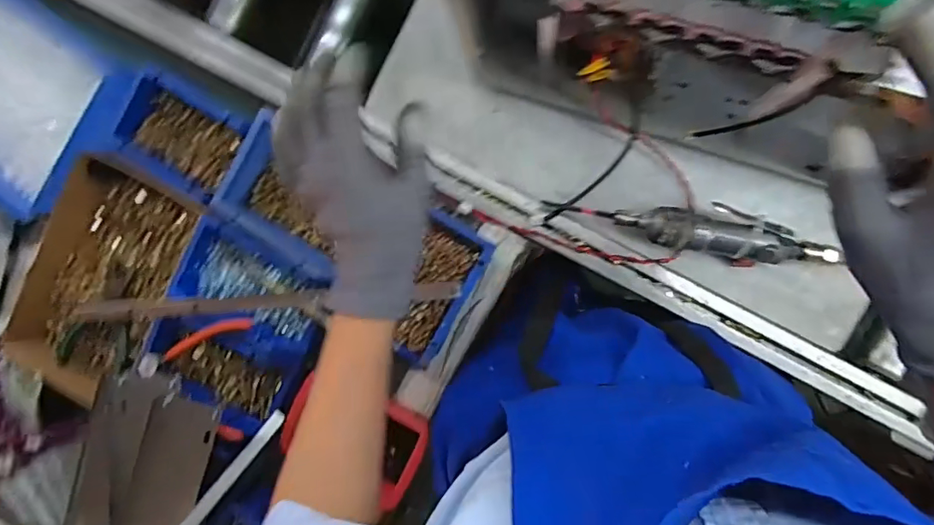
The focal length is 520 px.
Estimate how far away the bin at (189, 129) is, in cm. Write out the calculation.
Edge pixels: (128, 101), (231, 166)
True size across the view ≈ 13.9 cm
Size in the image = sqrt((231 - 128)^2 + (166 - 101)^2) = 122 px
Depth = focal length * true size / size in the image = 520 * 13.9 / 122 = 59.2 cm
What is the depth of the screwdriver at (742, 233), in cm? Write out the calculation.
Edge pixels: (617, 210), (844, 259)
True size across the view ≈ 24.9 cm
Size in the image = sqrt((844 - 617)^2 + (259 - 210)^2) = 232 px
Depth = focal length * true size / size in the image = 520 * 24.9 / 232 = 55.8 cm
